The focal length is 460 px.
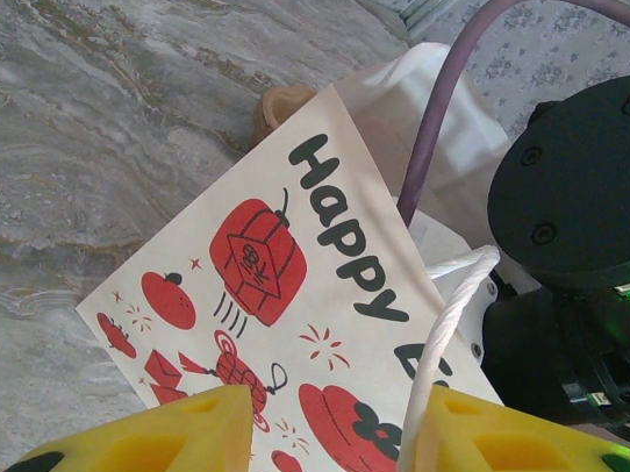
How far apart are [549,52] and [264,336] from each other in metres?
0.771

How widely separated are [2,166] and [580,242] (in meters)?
0.360

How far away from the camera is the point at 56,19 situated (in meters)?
0.393

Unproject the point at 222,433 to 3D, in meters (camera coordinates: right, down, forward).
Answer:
(-0.014, 0.031, 0.071)

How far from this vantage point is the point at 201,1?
51.9cm

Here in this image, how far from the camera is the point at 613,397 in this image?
0.158 metres

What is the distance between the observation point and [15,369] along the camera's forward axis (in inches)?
11.17

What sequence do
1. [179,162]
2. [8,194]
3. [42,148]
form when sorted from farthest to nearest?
[179,162], [42,148], [8,194]

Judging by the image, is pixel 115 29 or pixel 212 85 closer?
pixel 115 29

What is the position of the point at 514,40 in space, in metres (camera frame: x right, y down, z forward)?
(0.349, -0.343, 0.787)

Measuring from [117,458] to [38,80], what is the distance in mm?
384

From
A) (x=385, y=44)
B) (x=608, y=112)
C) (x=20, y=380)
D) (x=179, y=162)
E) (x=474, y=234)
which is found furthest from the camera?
(x=385, y=44)

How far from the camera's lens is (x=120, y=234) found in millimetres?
358

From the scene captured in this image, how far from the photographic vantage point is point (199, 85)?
469 millimetres

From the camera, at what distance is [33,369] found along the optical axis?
0.289 metres

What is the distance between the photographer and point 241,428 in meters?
0.083

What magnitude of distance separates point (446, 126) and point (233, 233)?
0.129m

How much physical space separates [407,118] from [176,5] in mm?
371

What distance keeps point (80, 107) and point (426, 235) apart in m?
0.317

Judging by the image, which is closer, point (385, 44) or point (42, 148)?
point (42, 148)

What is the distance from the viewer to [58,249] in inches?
12.81

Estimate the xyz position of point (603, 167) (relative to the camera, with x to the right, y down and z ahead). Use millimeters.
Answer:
(68, -16, 105)

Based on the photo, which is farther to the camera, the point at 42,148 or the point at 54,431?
the point at 42,148
